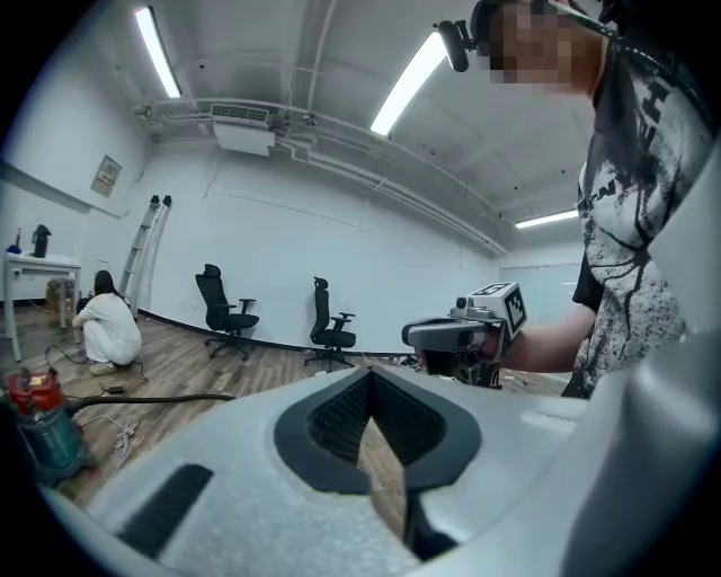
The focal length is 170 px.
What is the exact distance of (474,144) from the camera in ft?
6.665

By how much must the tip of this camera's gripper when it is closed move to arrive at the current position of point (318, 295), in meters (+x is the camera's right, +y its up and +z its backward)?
(-0.605, -0.078, -1.963)

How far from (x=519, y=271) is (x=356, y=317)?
4091 millimetres

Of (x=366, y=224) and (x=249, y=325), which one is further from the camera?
(x=366, y=224)

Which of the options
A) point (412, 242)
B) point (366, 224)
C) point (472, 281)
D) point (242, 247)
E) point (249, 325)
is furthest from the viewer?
point (472, 281)

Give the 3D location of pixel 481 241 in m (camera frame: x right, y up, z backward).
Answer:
(2.559, 0.969, -3.311)

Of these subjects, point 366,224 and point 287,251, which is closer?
point 287,251

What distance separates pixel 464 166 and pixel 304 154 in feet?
8.693

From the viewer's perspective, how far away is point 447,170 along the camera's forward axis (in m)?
2.672

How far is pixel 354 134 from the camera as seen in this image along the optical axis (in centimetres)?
206.0

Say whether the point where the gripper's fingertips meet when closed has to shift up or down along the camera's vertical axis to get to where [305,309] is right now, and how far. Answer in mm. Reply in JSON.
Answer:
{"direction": "down", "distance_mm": 306}

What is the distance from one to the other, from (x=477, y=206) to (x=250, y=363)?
15.442 ft

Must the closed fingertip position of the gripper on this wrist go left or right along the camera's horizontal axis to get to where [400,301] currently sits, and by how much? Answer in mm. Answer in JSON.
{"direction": "right", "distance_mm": 601}

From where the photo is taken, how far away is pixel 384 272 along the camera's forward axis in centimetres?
288.2

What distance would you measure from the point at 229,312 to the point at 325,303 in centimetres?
141.4

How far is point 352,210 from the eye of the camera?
2.678 metres

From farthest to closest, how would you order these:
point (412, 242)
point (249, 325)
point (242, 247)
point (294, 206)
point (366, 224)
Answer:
point (412, 242) → point (366, 224) → point (294, 206) → point (242, 247) → point (249, 325)

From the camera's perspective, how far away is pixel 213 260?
194.8 centimetres

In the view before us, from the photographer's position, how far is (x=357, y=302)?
2719mm

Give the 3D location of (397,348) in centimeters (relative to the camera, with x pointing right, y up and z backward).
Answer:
(56.5, -116.8, -299.4)

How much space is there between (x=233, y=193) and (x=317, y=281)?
1919 mm

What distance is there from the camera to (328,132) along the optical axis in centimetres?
191.7

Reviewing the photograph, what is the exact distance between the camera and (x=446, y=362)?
189 millimetres

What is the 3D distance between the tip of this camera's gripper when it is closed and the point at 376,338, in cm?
287.4

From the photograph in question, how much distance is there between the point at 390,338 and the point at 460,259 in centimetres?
237.7

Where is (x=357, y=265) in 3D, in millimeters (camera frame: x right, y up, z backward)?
(-138, 320, -2716)

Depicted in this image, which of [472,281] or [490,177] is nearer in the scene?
[490,177]
